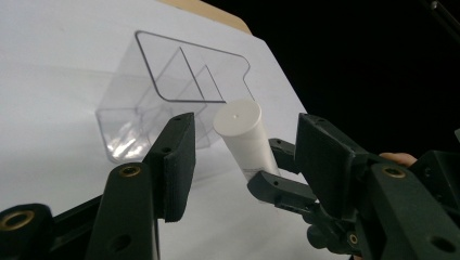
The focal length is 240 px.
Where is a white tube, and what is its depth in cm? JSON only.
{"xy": [239, 125], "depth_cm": 12.0}
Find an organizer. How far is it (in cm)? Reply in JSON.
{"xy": [179, 77], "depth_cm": 22.9}
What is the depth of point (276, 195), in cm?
14.6
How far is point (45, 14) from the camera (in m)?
0.242
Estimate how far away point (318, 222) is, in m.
0.149
